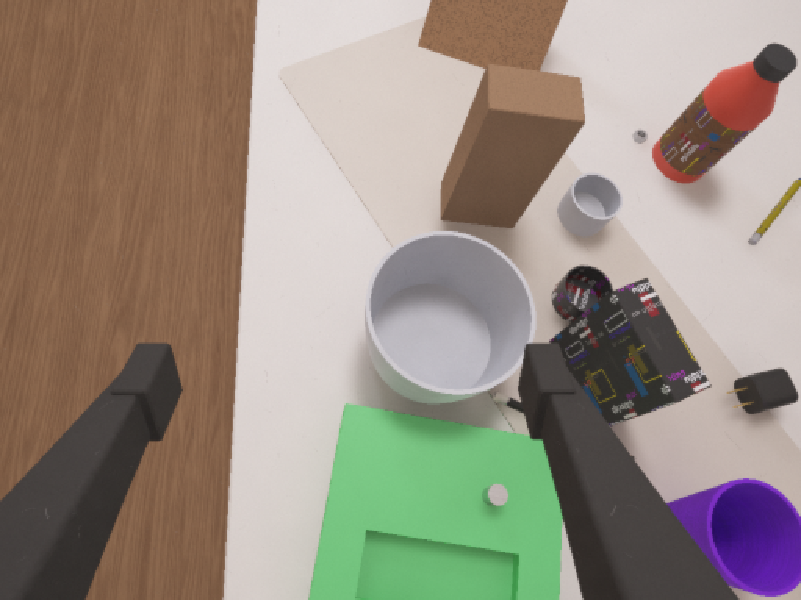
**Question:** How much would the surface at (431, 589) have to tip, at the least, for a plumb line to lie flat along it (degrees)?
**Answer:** 90 degrees

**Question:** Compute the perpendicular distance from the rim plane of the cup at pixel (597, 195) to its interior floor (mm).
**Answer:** 28 millimeters

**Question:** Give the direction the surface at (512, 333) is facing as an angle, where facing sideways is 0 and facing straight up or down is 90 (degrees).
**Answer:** 7 degrees

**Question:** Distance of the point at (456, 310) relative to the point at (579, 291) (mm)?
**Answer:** 119 millimeters

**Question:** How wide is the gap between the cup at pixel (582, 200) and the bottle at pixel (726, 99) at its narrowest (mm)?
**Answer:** 89 millimeters

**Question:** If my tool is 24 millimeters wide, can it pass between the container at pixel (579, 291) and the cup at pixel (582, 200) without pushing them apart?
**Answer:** Yes

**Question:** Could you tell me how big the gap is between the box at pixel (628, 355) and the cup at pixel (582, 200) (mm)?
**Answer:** 95 millimeters

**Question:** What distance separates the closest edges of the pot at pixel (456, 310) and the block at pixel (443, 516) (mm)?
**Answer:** 12 millimeters

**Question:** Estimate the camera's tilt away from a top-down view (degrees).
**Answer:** 23 degrees

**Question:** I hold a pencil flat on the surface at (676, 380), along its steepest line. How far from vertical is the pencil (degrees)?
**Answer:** 89 degrees

